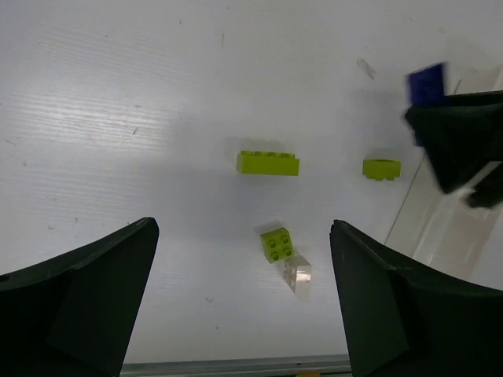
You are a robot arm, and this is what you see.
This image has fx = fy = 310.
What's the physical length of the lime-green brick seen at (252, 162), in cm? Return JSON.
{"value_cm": 6.8}
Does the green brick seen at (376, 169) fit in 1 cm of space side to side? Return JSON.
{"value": false}
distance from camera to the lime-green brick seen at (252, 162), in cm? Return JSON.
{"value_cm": 32.4}
